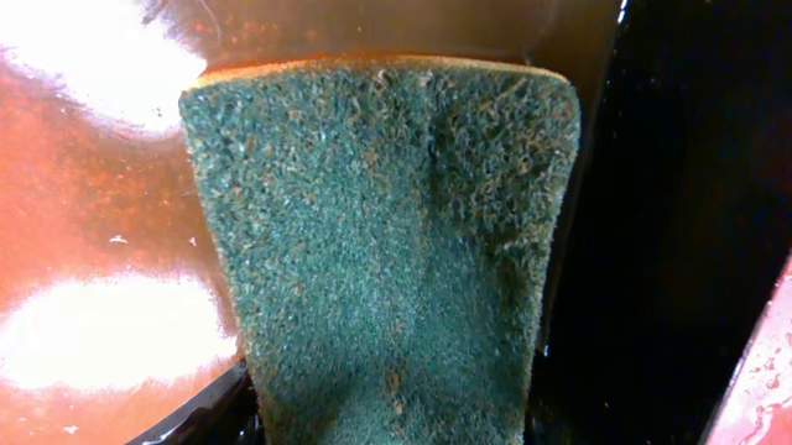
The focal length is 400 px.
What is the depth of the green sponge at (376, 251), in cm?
6.9
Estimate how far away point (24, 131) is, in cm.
6.9
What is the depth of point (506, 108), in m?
0.062
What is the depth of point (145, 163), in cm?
7.4
